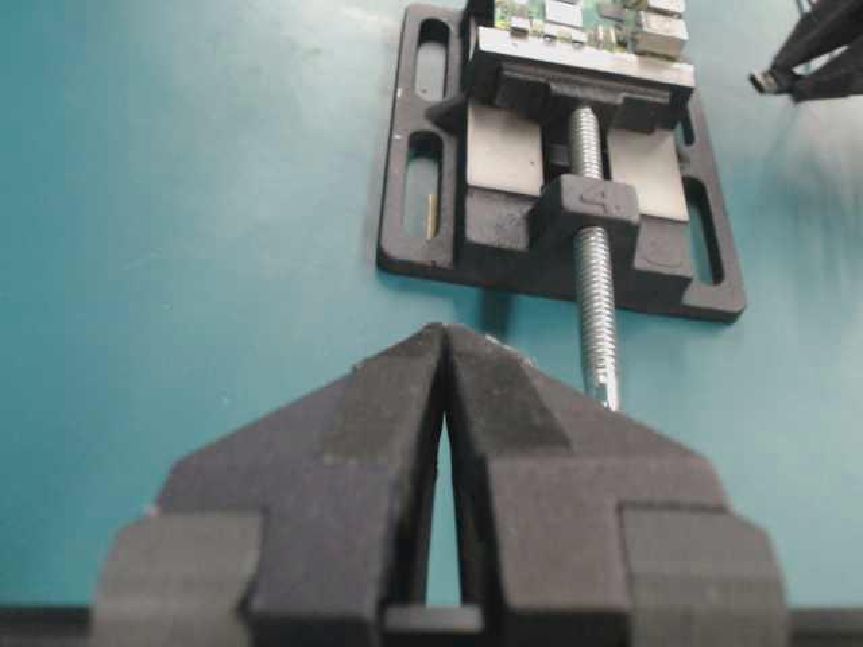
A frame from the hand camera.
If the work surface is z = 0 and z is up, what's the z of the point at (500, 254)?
2.2 centimeters.
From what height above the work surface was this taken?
27.6 centimeters.
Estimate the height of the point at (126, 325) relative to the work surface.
0.0 centimeters.
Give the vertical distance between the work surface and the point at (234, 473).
21.0 centimeters.
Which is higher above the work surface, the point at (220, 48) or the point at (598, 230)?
The point at (598, 230).
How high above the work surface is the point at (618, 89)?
5.1 centimeters.
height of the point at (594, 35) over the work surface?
5.6 centimeters.
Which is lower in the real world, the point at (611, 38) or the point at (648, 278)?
The point at (648, 278).
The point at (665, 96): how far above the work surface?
5.2 centimeters.
